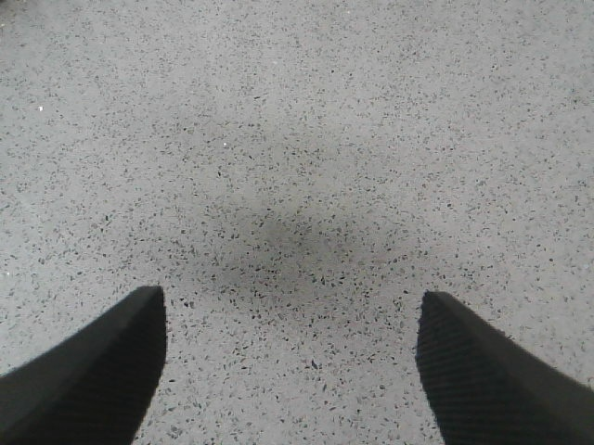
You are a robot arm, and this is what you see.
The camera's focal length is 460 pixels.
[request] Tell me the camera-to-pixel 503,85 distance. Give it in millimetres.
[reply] Estimated at 351 millimetres.
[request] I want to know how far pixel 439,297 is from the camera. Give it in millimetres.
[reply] Pixel 439,297 sits about 110 millimetres away.
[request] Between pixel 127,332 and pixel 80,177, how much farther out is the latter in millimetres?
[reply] By about 228 millimetres.
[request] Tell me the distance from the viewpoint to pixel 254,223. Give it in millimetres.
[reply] Roughly 305 millimetres from the viewpoint.
